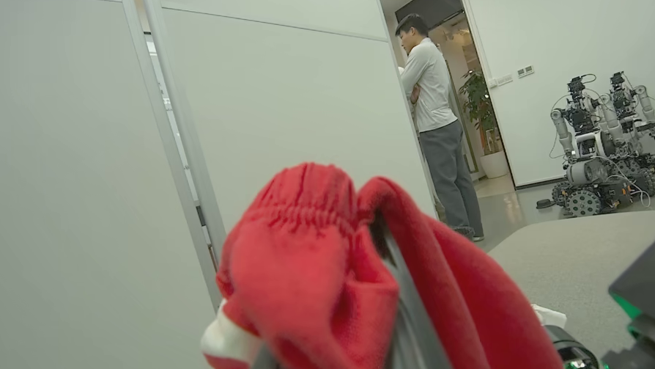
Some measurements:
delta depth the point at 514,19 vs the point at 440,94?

1.08 m

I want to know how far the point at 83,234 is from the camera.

0.68 m

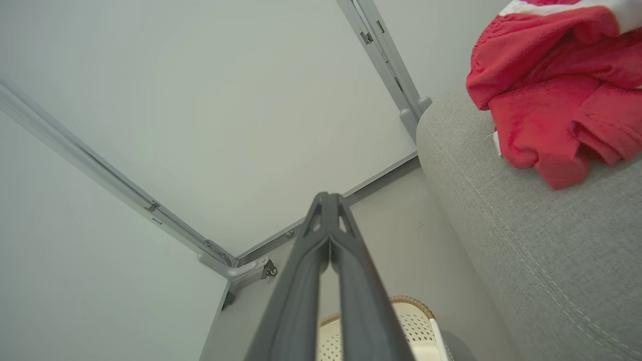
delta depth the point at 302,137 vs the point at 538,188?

0.61 m

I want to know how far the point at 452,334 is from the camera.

0.48 m

